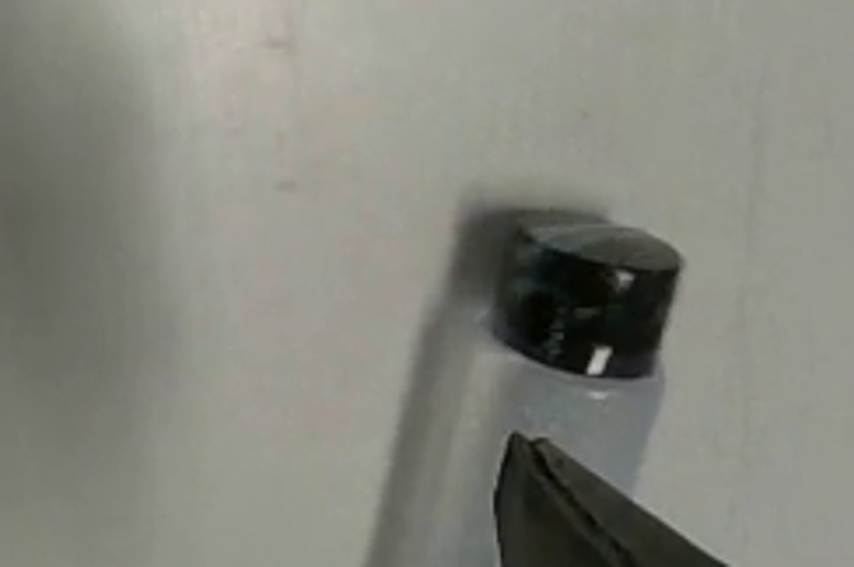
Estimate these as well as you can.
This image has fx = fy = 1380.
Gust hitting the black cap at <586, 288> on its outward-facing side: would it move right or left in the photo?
left
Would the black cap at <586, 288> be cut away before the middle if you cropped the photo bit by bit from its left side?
no
